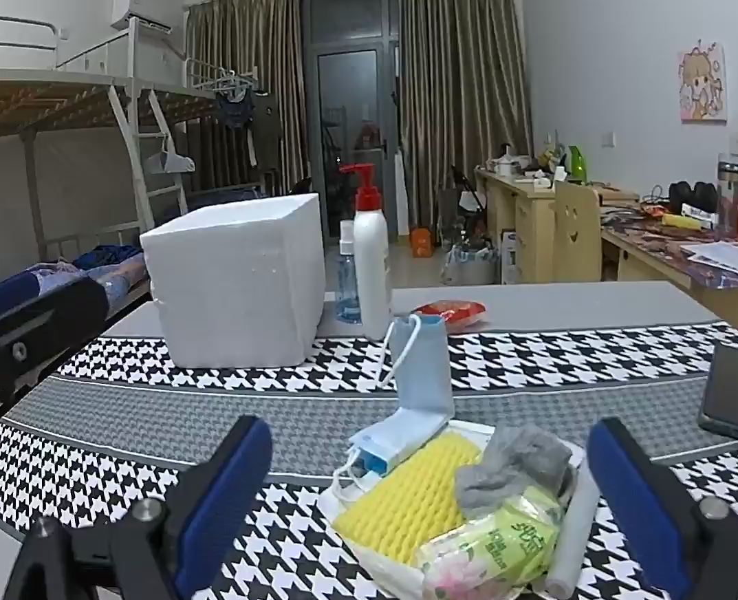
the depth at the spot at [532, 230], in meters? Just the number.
1.850
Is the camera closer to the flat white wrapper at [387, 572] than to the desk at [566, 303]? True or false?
True.
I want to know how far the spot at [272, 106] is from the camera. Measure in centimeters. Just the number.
355.2
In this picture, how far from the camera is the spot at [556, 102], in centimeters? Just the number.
270.3
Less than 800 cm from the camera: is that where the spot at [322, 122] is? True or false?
True.
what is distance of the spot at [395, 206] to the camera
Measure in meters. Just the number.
4.051
